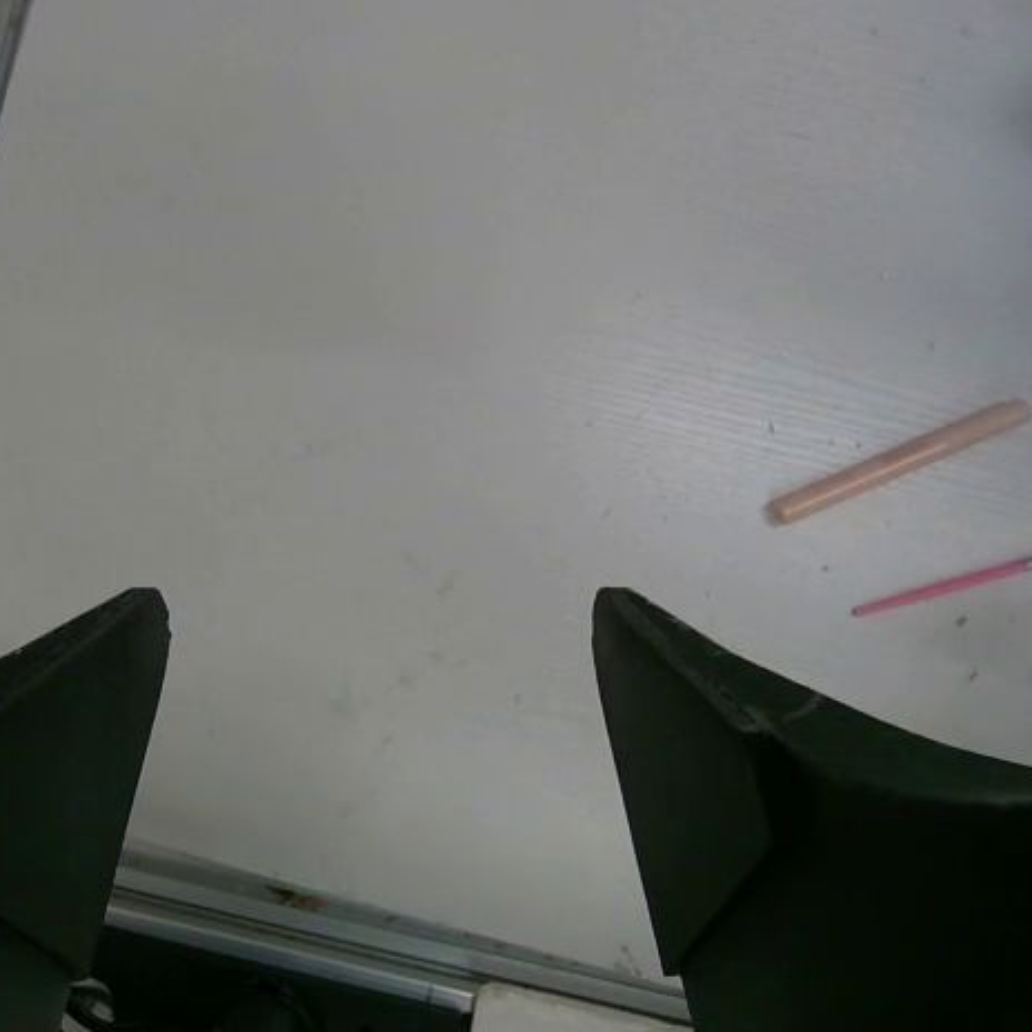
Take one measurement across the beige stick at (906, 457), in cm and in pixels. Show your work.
True size: about 13.7 cm
Opposite edges: (773, 515), (1028, 405)
Size in the image = sqrt((1028 - 773)^2 + (515 - 405)^2) = 278 px
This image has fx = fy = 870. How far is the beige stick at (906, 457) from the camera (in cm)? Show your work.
Depth = focal length * true size / size in the image = 870 * 13.7 / 278 = 42.9 cm
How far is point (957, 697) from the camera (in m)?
0.42
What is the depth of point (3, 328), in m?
0.44
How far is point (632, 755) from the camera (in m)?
0.12
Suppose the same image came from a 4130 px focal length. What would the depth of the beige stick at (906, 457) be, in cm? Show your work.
Depth = focal length * true size / size in the image = 4130 * 13.7 / 278 = 203.5 cm
